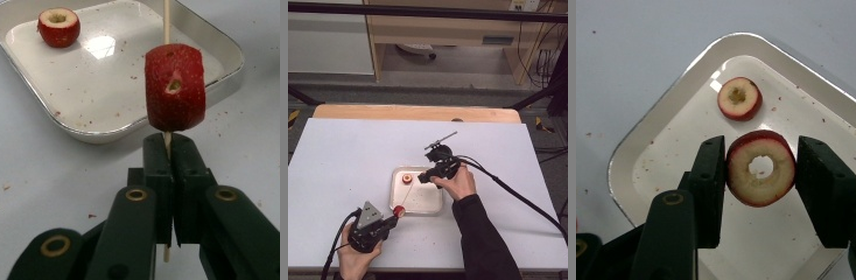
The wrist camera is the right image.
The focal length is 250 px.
Operator: Which one is more in the foreground, the shallow metal tray located at 638,153 or the point at 783,224?
1: the shallow metal tray located at 638,153
2: the point at 783,224
Robot: 2
Operator: What distance separates the point at 640,18 from the shallow metal tray located at 638,153?
1: 3.1 cm
2: 12.8 cm
3: 1.5 cm
4: 6.3 cm
Robot: 2
Operator: Is the point at 662,12 farther from the camera than the point at 762,71?
1: Yes
2: No
Robot: 1
Operator: Distance from camera: which is greater, the point at 843,58 or the point at 640,18?
1: the point at 843,58
2: the point at 640,18
Robot: 2
Operator: please estimate depth for the point at 740,36
1: 78.1 cm
2: 8.5 cm
3: 37.3 cm
4: 17.8 cm
Robot: 4
Operator: In three-dimensional space, how far apart are the point at 740,36 and the point at 843,58?
1: 7.4 cm
2: 3.6 cm
3: 1.8 cm
4: 0.9 cm
Robot: 1
Operator: If I'm looking through this camera, how far away is the point at 849,164?
1: 28.2 cm
2: 15.0 cm
Robot: 2
